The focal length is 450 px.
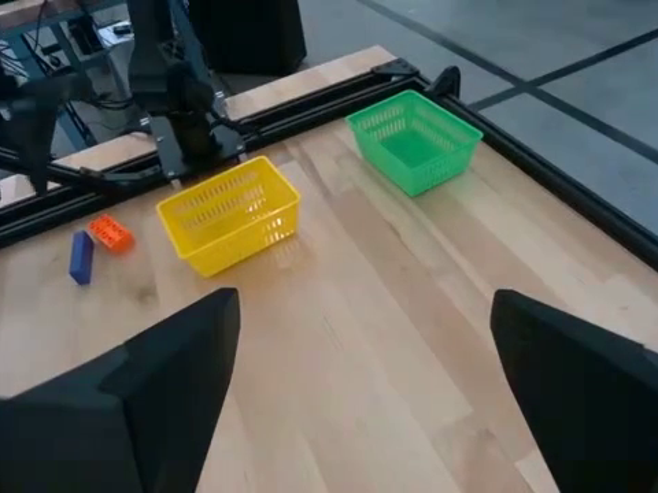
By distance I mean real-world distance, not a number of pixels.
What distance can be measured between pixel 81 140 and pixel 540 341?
7.065 ft

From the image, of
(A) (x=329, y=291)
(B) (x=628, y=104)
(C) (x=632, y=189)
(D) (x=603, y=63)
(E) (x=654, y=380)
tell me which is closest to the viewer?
(E) (x=654, y=380)

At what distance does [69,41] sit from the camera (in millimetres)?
2481

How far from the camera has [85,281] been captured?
54.3 cm

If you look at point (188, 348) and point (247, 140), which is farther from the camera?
point (247, 140)

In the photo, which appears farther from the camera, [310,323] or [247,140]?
[247,140]

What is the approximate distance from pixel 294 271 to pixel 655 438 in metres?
0.461

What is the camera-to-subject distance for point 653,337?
0.404 metres

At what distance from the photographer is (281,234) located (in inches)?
21.20

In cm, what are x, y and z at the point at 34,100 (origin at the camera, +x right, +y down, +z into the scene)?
(-24.4, -12.1, 35.9)

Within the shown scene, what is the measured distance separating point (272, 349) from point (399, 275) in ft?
0.519

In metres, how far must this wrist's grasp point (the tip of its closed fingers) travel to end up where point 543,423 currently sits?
0.044

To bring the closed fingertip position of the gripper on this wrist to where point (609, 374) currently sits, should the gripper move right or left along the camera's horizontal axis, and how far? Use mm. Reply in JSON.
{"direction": "right", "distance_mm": 35}

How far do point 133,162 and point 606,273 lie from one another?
0.645m

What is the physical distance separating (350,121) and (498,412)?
0.407 meters

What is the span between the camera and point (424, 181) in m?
0.555

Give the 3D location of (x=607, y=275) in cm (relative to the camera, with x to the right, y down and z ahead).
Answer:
(28.3, 3.0, 45.4)

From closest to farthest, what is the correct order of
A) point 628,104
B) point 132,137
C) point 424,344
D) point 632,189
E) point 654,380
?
point 654,380, point 424,344, point 132,137, point 632,189, point 628,104

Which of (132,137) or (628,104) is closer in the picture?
(132,137)

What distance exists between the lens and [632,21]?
2.626 m

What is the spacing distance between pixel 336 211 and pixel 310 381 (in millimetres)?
233

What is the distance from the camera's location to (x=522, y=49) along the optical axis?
8.375 feet

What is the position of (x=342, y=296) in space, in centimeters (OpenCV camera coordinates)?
(1.4, 5.4, 48.1)

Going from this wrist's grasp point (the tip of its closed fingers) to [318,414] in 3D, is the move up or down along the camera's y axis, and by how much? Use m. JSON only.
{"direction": "down", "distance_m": 0.132}

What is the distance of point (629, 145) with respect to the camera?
1.875 metres

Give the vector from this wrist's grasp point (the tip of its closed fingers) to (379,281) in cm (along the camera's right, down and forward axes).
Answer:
(4.6, 2.0, 37.9)

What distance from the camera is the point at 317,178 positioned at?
622 mm
